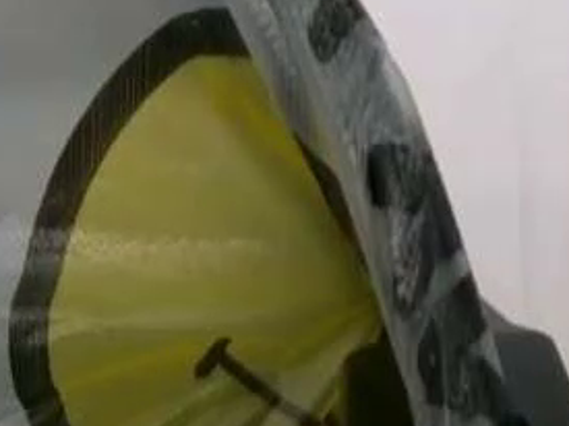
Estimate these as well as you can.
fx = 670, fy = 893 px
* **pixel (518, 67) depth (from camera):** 34cm
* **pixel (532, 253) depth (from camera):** 35cm
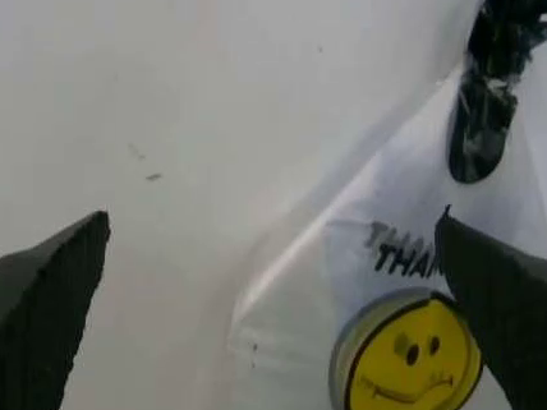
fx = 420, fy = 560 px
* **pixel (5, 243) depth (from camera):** 30cm
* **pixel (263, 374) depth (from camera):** 33cm
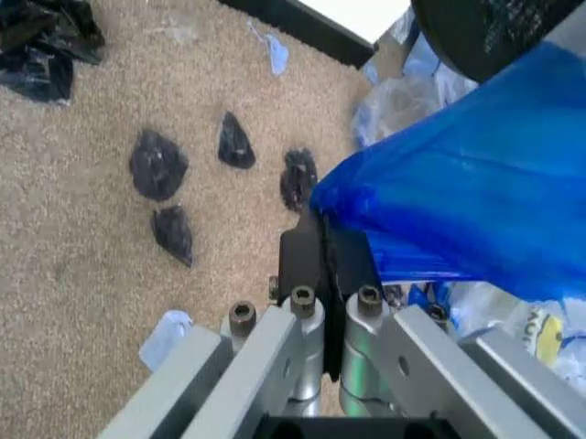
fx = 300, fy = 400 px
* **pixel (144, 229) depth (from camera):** 30cm
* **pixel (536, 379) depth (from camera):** 6cm
